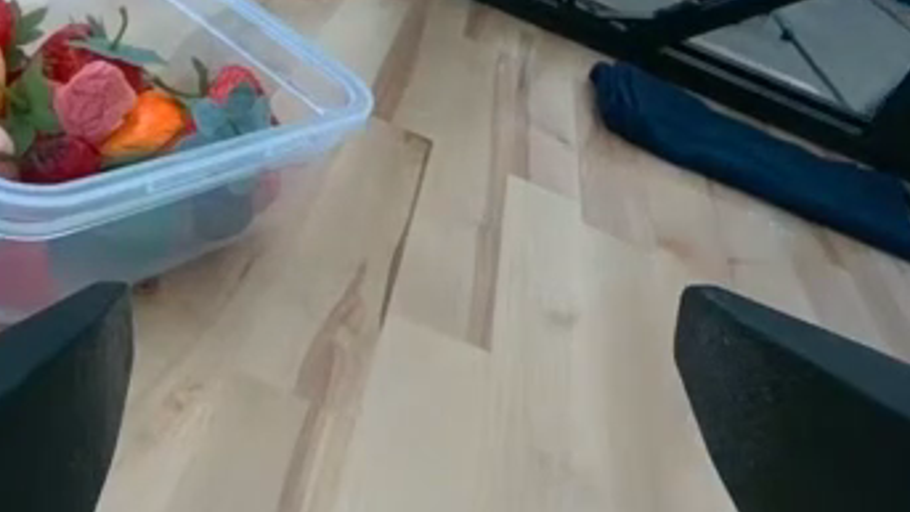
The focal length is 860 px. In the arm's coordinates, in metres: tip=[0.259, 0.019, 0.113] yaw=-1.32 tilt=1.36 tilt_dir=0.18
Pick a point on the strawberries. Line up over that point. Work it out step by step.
Strawberries: pixel (59, 160)
Spot straight below the gripper: below the image
Offset right in the image ≈ -0.073 m
Offset up in the image ≈ 0.174 m
Image right, in the arm's axes = (cos(yaw), sin(yaw)) = (cos(-1.32), sin(-1.32)) = (0.248, -0.969)
Image up, in the arm's axes = (-sin(yaw), cos(yaw)) = (0.969, 0.248)
Move = offset right × image right + offset up × image up = -0.073 × (0.248, -0.969) + 0.174 × (0.969, 0.248) = (0.151, 0.114) m
Target = tip + move = (0.259, 0.019) + (0.151, 0.114) = (0.410, 0.133) m
Length of the move = √(0.151² + 0.114²) = 0.189 m
Lined up before moving (within 0.02 m)? 0.189 ≥ 0.02, so no
